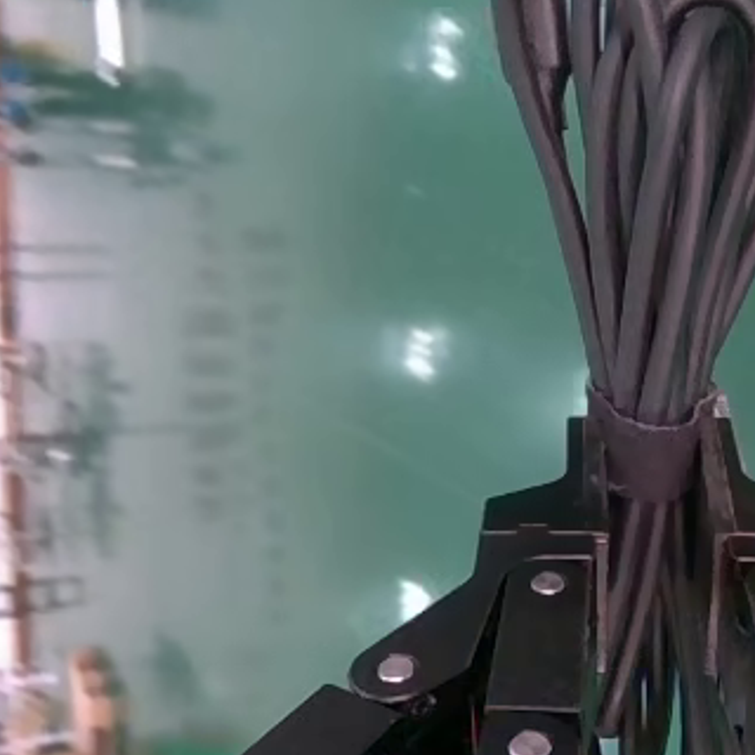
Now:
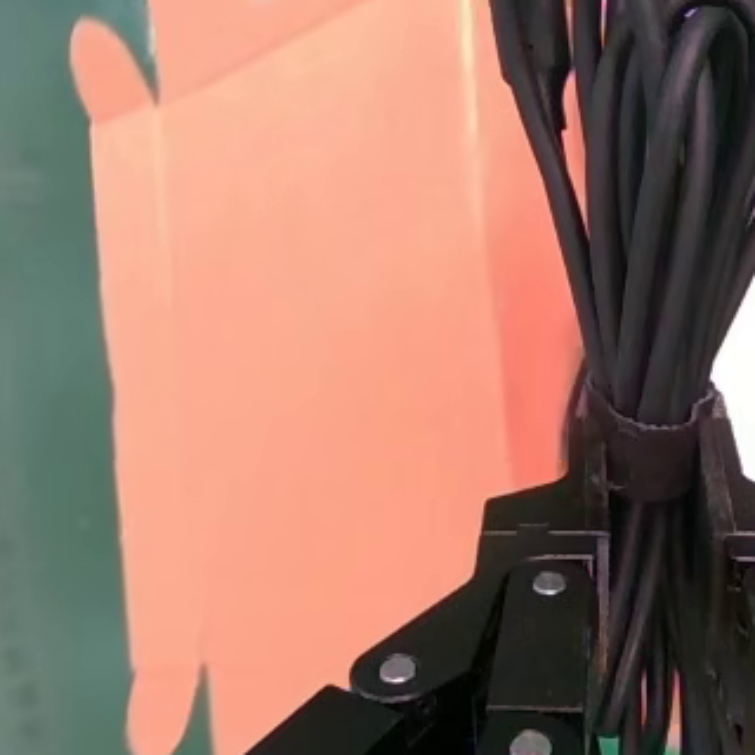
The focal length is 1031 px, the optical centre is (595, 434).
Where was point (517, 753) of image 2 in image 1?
on the gripper
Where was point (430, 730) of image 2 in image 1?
on the gripper
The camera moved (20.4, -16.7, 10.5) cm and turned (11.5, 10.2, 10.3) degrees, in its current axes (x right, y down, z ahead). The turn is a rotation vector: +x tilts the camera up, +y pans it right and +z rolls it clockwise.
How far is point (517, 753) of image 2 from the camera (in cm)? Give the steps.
In image 1: it moves with the camera, so can't triangulate
Depth: about 9.5 cm
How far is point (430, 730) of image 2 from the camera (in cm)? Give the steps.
In image 1: it moves with the camera, so can't triangulate
Depth: about 10.7 cm
